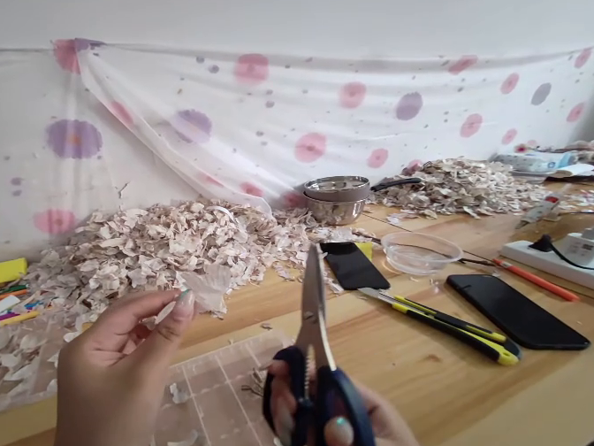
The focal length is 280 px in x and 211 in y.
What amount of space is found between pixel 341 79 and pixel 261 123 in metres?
0.237

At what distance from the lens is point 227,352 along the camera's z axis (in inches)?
13.97

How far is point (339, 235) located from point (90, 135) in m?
0.574

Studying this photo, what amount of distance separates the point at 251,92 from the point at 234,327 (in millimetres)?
582

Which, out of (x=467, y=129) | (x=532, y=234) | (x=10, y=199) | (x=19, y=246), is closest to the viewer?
(x=10, y=199)

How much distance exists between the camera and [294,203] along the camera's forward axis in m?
0.789

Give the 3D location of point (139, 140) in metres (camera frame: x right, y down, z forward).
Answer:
(-0.302, -0.213, 0.469)

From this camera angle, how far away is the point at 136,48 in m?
0.399

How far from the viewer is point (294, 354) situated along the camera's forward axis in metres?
0.201

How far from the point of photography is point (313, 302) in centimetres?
19.5

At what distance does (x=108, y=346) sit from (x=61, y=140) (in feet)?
1.606

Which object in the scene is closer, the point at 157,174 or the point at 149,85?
the point at 149,85

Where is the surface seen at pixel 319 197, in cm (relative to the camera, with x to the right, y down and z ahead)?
(4.7, -8.5, 72.0)

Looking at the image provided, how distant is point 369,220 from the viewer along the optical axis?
2.607 ft

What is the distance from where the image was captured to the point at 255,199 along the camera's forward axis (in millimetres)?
649

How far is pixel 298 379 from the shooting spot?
19.8 centimetres

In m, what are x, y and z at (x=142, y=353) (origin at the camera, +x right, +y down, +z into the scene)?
(-0.084, 0.095, 0.141)

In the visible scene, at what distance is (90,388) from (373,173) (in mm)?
917

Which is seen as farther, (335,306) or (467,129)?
(467,129)

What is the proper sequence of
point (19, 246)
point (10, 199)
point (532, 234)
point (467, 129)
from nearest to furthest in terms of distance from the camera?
point (10, 199) < point (19, 246) < point (532, 234) < point (467, 129)

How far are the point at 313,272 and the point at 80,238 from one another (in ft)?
1.718

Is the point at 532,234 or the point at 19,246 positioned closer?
the point at 19,246

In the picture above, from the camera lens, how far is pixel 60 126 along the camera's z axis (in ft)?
1.244
